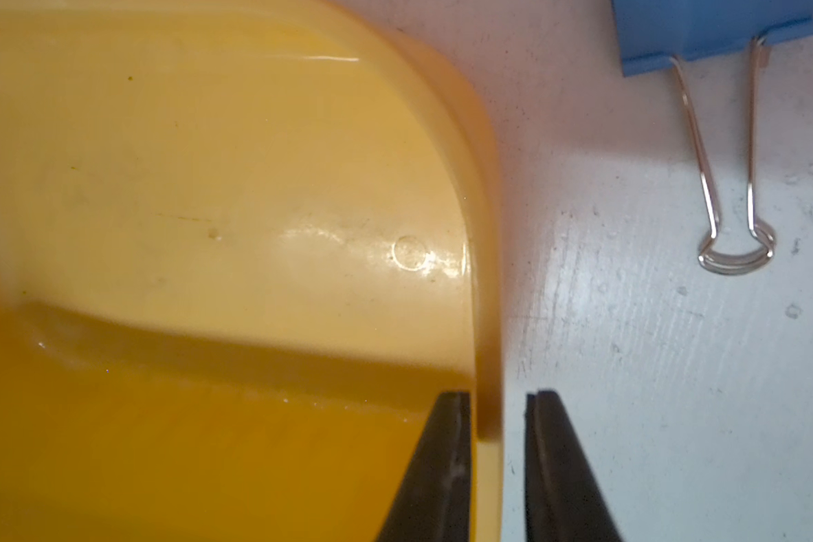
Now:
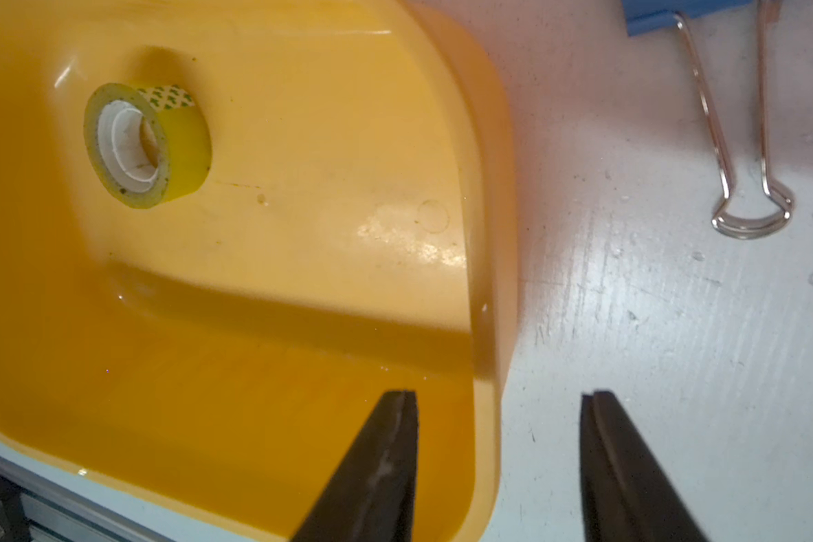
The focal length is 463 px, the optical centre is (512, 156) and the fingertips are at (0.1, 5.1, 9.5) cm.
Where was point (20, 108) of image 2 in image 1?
out of view
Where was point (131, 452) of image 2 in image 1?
[61, 528]
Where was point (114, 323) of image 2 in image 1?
[36, 375]
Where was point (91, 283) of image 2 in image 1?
[4, 330]
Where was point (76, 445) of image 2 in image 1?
out of view
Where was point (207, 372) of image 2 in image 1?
[149, 424]
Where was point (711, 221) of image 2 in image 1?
[697, 258]
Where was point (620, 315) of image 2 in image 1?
[604, 348]
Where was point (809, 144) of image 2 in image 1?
[792, 185]
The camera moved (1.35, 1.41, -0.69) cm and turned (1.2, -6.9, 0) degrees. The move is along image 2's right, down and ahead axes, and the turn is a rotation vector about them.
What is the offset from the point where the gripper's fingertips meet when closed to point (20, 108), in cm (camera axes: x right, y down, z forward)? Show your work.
In image 1: out of view, so can't triangulate
Depth by eye ≈ 20.1 cm
Right of the camera ≈ -21.5 cm
Down from the camera ≈ -2.0 cm
From the fingertips = (right, down, depth) - fingertips = (-21.5, -2.0, 20.1) - (0.1, 5.1, 9.5) = (-21.6, -7.1, 10.6) cm
Would the fingertips close on that exact spot? no
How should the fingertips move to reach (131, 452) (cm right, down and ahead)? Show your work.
In image 1: (61, 528)
Lens distortion: small
Corrected for the turn = (61, 528) rotated by (-1.2, 6.9, 0) degrees = (153, 506)
Parallax in y = 506 - 452 = 54 px
Pixels from centre = 506 - 156 = 350 px
Depth = (focal length * move down - pixels from centre * move ahead) / parallax = (463 * 1.41 - 350 * (-0.69)) / 54 = (652.83 - (-241.5)) / 54 = 894.33 / 54 = 16.6 cm
Right of the camera ≈ -13.7 cm
Down from the camera ≈ 9.9 cm
From the fingertips = (right, down, depth) - fingertips = (-13.7, 9.9, 16.6) - (0.1, 5.1, 9.5) = (-13.8, 4.8, 7.1) cm
Would the fingertips close on that exact spot? no
